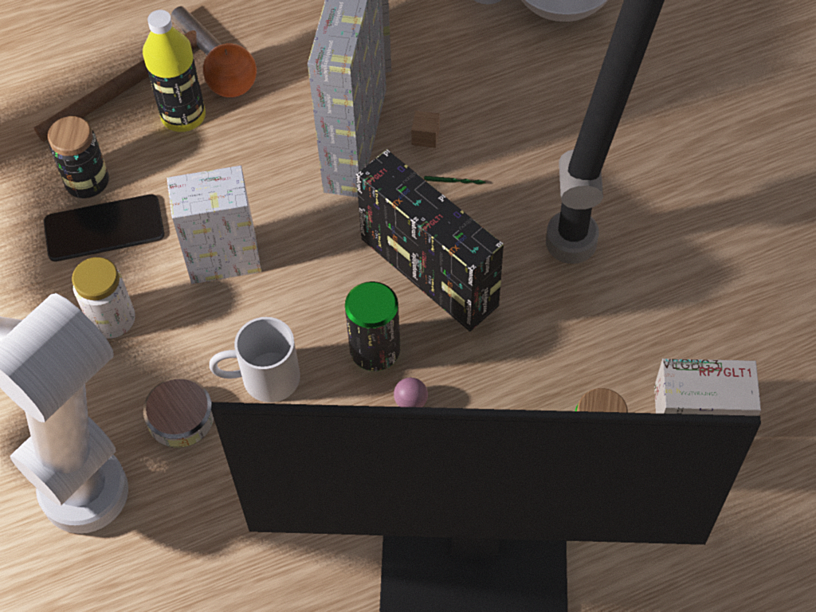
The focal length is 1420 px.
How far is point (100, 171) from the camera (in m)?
1.938
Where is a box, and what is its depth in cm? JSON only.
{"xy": [347, 89], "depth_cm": 175.8}
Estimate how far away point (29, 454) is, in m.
1.601
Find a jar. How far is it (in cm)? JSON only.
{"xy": [78, 157], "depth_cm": 188.6}
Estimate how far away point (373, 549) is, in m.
1.705
